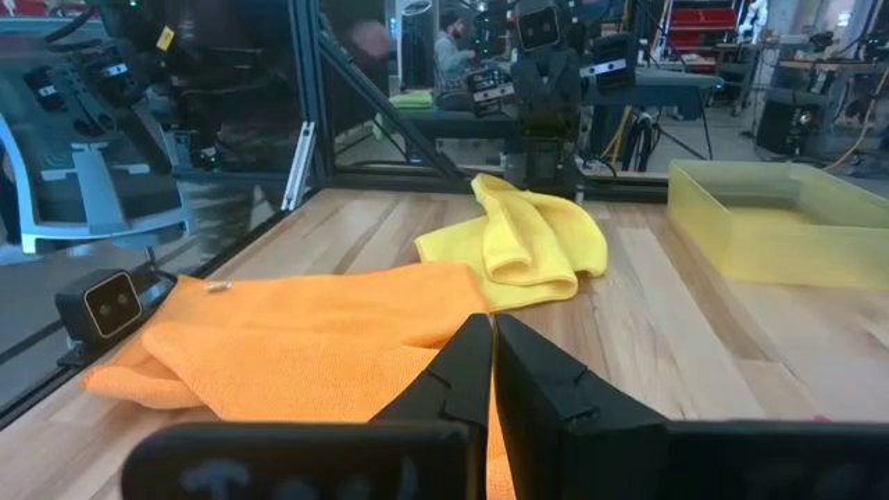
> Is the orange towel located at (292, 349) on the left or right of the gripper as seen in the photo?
Left
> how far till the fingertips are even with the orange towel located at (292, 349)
18 centimeters
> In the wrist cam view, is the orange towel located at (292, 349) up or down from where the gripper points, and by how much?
Down: 12 centimeters
